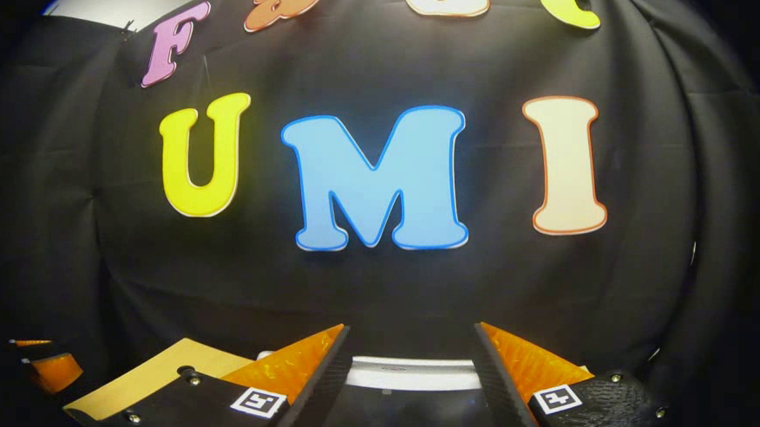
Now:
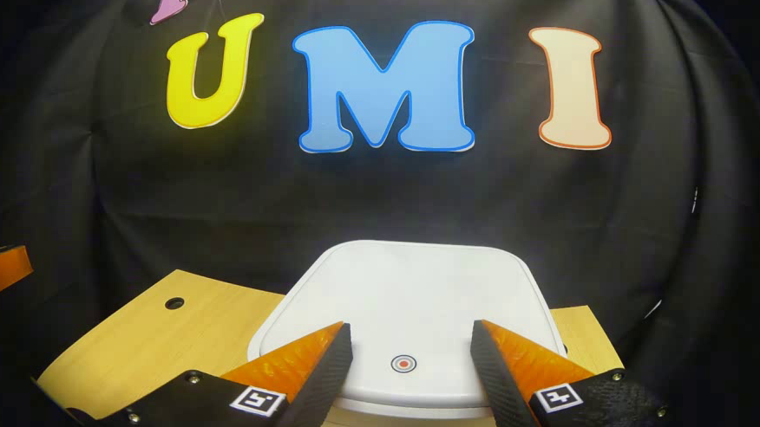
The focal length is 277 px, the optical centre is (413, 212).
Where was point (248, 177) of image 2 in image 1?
[251, 266]
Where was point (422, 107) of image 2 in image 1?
[414, 206]
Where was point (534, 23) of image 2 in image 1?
[528, 93]
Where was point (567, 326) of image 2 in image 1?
hidden
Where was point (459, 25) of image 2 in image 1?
[449, 110]
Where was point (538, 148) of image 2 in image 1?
[532, 236]
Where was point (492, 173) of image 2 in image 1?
[487, 265]
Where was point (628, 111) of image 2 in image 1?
[625, 179]
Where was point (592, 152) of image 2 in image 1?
[587, 234]
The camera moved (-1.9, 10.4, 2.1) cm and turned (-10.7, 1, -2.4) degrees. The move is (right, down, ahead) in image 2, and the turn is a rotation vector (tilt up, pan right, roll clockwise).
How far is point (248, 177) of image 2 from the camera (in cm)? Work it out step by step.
Match in image 1: (251, 266)
Lens distortion: too large to triangulate
Depth by eye ≈ 50.5 cm
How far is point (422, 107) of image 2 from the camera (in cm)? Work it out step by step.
Match in image 1: (414, 206)
Lens distortion: too large to triangulate
Depth by eye ≈ 45.4 cm
